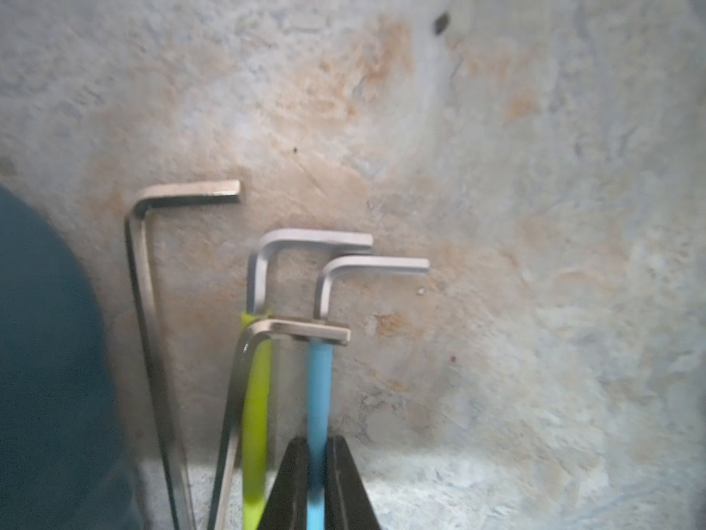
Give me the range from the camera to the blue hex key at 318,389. Its depth is about 0.082 m.
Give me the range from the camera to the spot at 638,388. Its depth is about 0.097 m.
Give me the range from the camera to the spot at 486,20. Its depth is about 0.072 m.
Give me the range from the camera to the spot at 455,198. Its depth is about 0.080 m.
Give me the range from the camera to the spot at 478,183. Its depth is about 0.080 m.
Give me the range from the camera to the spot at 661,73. Its depth is about 0.078 m.
